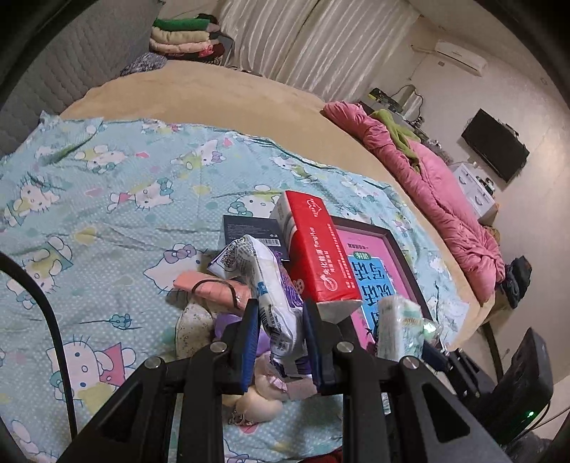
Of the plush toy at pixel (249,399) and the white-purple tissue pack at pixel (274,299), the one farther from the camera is the plush toy.
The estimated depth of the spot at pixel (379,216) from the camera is 55.6 centimetres.
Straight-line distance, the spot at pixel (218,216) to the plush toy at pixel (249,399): 26.3 centimetres.
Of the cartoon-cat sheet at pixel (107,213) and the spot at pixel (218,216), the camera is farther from the spot at pixel (218,216).
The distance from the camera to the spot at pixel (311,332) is 8.9 centimetres.
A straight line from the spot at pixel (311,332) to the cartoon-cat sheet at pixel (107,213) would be 31.6 centimetres long.
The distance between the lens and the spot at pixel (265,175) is 45.0 centimetres.
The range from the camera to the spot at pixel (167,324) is 20.2 centimetres.
